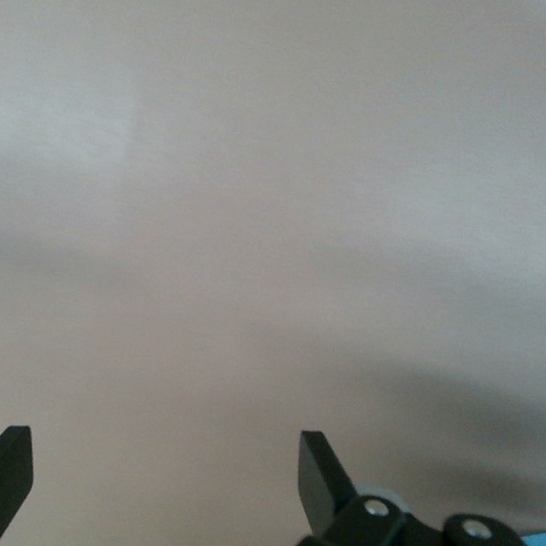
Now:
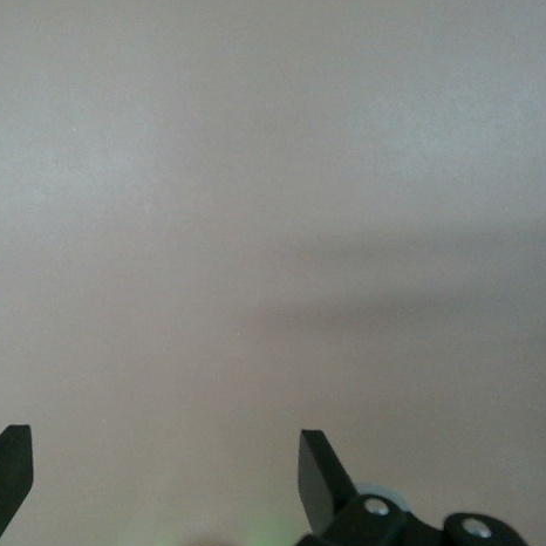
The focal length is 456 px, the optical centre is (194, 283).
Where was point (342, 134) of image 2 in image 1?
[233, 228]
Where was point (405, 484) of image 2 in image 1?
out of view
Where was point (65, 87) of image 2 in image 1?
out of view
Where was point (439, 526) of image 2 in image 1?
on the gripper
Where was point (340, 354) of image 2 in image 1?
[153, 484]
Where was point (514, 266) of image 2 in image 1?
[394, 464]
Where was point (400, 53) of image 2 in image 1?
[336, 152]
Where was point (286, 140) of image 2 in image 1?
[162, 211]
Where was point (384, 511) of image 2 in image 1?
on the gripper
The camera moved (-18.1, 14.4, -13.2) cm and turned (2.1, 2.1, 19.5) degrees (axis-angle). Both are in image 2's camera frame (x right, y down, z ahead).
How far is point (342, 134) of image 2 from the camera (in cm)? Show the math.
Same point in image 1: (233, 228)
Lens distortion: small
Corrected for the turn = (233, 228) rotated by (-2.1, -2.1, -19.5) degrees = (199, 238)
Disparity in x = 199 - 342 = -143 px
Pixels from centre = 199 - 194 = 5 px
Depth = (focal length * move right - pixels from centre * move ahead) / disparity = (456 * (-18.1) - 5 * (-13.2)) / (-143) = (-8253.6 - (-66)) / (-143) = -8187.6 / (-143) = 57.3 cm
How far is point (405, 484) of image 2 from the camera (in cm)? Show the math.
Same point in image 1: out of view, so can't triangulate
Depth by eye ~ 64.0 cm
